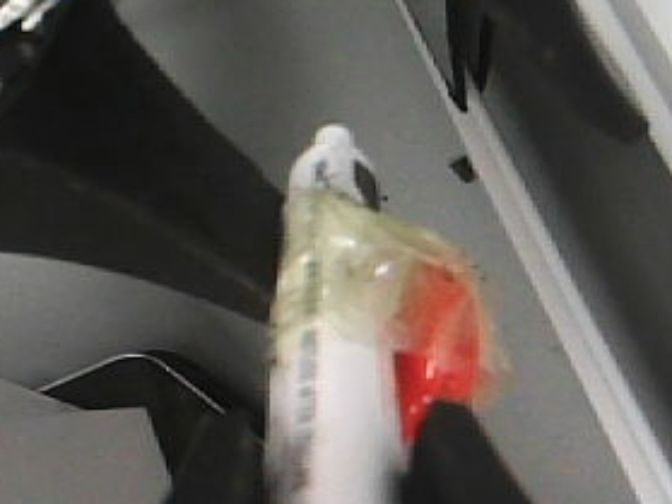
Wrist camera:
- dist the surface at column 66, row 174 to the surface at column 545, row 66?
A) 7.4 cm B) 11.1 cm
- A
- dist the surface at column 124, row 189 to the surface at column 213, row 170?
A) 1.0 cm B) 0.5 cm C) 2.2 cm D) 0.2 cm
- C
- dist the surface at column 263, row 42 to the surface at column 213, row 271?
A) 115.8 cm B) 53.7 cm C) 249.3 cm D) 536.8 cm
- A
